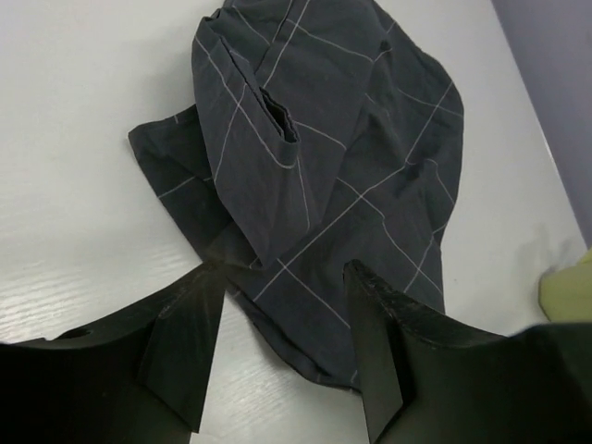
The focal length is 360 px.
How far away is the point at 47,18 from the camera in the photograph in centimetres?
24.2

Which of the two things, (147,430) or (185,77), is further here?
(185,77)

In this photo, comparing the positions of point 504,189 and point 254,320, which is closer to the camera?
point 254,320

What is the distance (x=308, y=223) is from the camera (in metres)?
0.221

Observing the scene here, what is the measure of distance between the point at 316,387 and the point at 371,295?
0.192m

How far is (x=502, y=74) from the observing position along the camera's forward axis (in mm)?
504

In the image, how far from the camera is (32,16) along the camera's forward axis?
9.39 inches

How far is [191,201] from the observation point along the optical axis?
25.2 cm

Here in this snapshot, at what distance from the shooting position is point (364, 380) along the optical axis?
4.48 inches

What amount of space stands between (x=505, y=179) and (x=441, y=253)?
16.6 cm

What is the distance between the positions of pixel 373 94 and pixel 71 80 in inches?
10.25

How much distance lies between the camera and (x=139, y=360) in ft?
0.240

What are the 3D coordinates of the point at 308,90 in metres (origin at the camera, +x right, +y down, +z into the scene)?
(0.008, -0.114, 0.300)

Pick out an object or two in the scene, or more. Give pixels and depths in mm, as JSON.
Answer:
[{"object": "table", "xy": [74, 139], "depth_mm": 229}, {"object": "cloth", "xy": [314, 139], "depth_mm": 293}]

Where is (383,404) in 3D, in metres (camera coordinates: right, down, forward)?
(0.021, 0.044, 0.088)

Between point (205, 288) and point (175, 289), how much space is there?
0.048 ft

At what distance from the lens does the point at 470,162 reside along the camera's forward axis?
1.397 ft

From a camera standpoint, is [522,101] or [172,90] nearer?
[172,90]
